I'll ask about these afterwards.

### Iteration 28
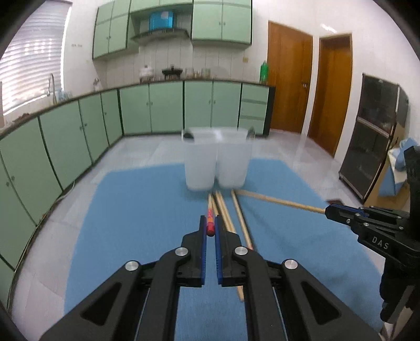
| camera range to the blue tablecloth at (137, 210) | 30.6 cm |
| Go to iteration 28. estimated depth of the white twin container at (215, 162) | 34.2 cm |

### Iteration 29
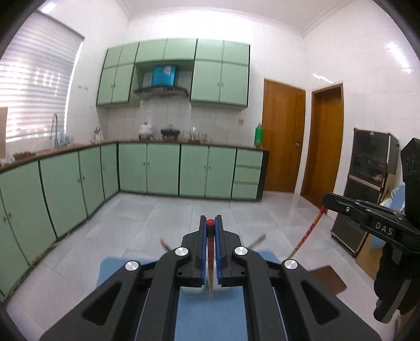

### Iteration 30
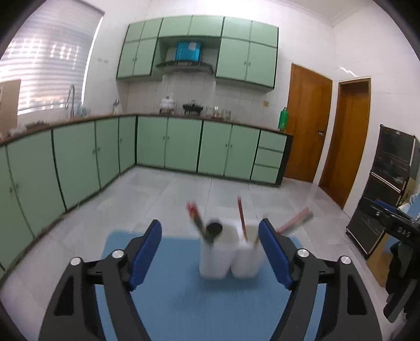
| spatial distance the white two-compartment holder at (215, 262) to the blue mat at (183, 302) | 11.0 cm |
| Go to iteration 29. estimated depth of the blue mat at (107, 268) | 36.3 cm |
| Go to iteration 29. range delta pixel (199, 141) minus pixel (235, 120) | -34.0 cm |
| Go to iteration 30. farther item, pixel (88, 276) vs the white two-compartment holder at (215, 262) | The white two-compartment holder at (215, 262) |
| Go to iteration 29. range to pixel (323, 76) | 183.8 cm |
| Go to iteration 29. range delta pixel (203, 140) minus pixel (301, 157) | -51.8 cm |
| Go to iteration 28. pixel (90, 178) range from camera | 124.7 cm |
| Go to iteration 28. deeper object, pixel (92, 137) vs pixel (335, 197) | Pixel (92, 137) |
